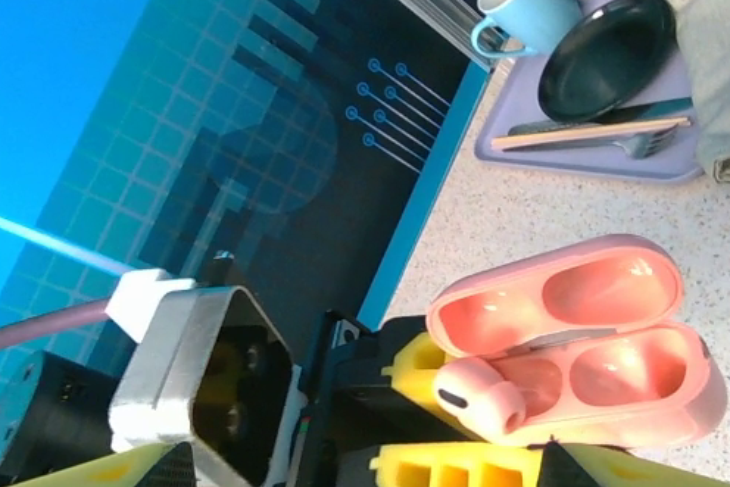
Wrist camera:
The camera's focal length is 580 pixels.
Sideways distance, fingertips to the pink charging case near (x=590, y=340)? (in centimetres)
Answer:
Roughly 5.3 centimetres to the right.
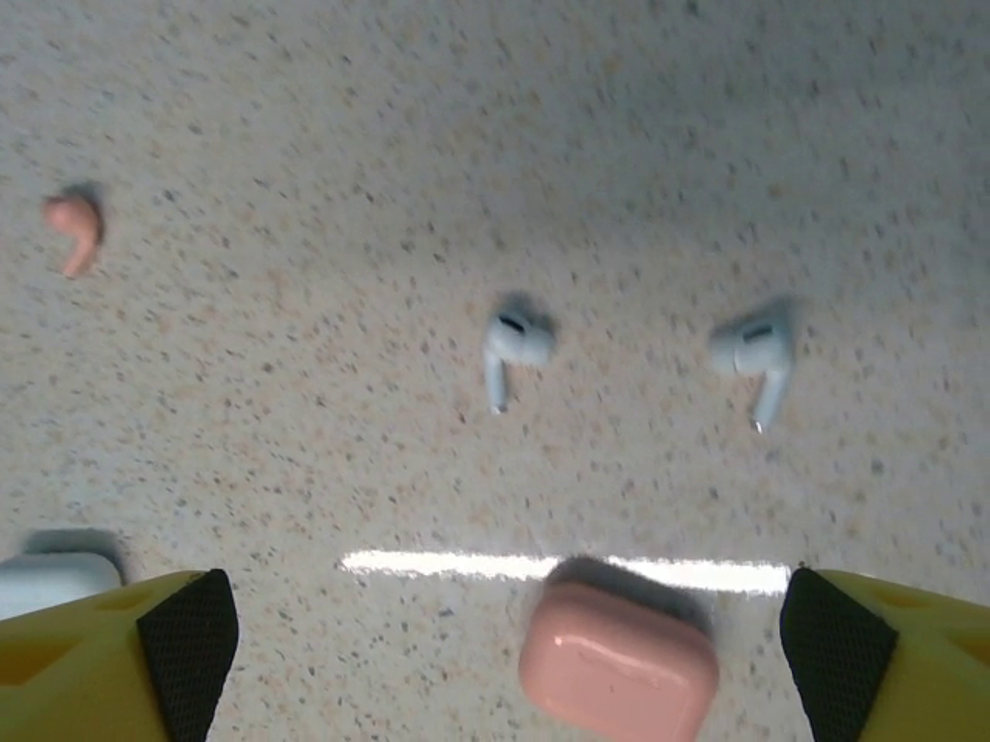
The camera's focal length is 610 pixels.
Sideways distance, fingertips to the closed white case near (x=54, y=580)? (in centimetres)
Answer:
Roughly 18.4 centimetres to the left.
